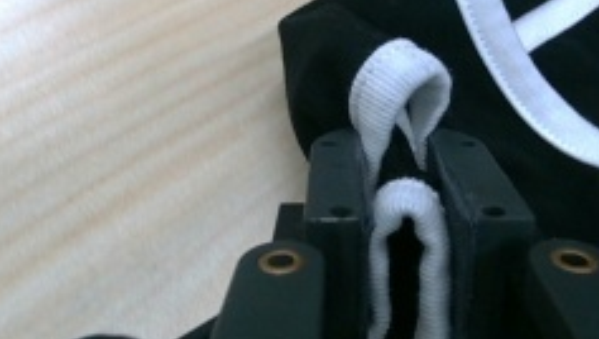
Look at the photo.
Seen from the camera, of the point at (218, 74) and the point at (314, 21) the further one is the point at (218, 74).
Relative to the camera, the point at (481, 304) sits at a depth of 0.076 metres.
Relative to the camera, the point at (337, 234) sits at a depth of 0.076 metres.
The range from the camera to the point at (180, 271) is 0.120 metres.
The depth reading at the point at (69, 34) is 0.149 metres.
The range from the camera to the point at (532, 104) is 0.123 metres.
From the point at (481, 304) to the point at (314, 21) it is 0.071 metres.
